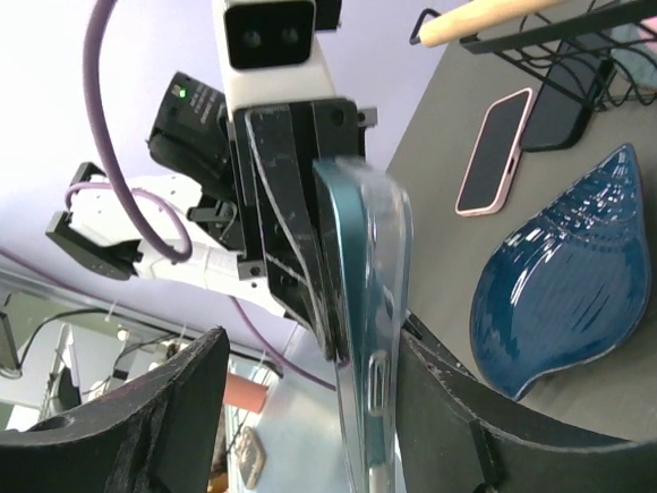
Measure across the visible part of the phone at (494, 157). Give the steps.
True span ≈ 15.9 cm
Edges: (476, 214), (517, 90)
Span in pixels = √((517 − 476)² + (214 − 90)²) = 131 px
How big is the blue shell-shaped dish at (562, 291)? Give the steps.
True span ≈ 16.5 cm
Edges: (476, 360), (643, 226)
Span in pixels = √((643 − 476)² + (360 − 226)²) = 214 px
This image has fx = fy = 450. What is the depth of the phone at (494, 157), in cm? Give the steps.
Distance = focal length × true span / span in pixels = 450 × 15.9 / 131 = 54.6 cm
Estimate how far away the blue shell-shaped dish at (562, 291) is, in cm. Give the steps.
Distance = focal length × true span / span in pixels = 450 × 16.5 / 214 = 34.7 cm
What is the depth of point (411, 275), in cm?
61.3
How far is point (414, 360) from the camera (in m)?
0.11
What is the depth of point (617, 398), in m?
0.31
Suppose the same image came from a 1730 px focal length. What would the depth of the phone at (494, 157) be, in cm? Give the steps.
Distance = focal length × true span / span in pixels = 1730 × 15.9 / 131 = 210.0 cm
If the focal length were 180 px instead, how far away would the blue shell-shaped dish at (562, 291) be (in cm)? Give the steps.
Distance = focal length × true span / span in pixels = 180 × 16.5 / 214 = 13.9 cm
